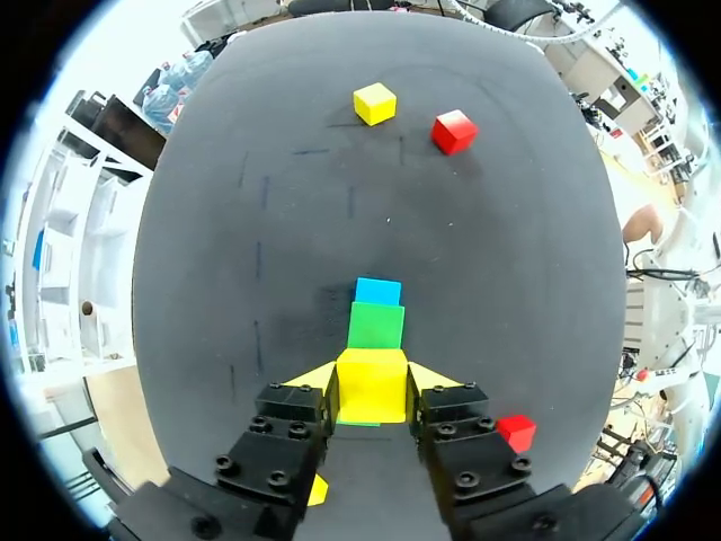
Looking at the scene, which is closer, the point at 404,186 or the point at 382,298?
the point at 382,298

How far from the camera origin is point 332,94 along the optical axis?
8.40 inches

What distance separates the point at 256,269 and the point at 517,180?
27.3 cm

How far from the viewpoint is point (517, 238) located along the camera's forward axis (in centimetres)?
19.4

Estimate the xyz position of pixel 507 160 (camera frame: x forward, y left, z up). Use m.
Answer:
(0.203, -0.146, 0.124)

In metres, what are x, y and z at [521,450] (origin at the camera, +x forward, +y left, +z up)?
(0.145, -0.143, -0.167)

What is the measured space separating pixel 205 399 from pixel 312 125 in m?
0.31

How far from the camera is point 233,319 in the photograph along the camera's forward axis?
0.19m

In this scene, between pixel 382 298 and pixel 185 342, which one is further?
pixel 185 342

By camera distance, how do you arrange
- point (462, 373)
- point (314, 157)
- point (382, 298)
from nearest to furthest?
point (382, 298)
point (462, 373)
point (314, 157)

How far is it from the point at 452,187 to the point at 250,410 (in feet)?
0.94

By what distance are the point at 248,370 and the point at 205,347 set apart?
5.4 centimetres

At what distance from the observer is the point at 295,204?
0.20m

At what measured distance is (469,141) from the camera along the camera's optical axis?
0.19 meters

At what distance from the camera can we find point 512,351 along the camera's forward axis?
18.4cm

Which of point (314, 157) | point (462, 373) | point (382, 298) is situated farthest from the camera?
point (314, 157)

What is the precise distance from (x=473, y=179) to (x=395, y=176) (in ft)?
0.25

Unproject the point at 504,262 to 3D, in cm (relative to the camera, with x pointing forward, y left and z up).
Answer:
(19.2, -12.1, 1.2)

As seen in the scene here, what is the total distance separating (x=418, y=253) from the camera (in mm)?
194

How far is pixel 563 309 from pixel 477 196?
0.15m

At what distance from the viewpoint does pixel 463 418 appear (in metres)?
0.07

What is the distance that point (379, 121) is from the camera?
0.667 ft
